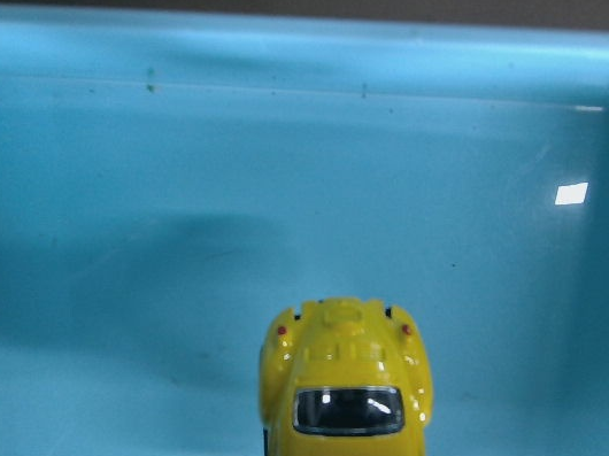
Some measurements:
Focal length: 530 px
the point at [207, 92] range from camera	21 cm.
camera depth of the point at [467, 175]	21 cm.
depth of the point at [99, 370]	24 cm.
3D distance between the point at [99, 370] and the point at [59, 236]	6 cm.
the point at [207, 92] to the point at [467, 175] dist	11 cm.
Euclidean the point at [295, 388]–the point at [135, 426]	15 cm.
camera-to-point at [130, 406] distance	24 cm.
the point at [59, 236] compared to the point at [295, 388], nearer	The point at [295, 388].
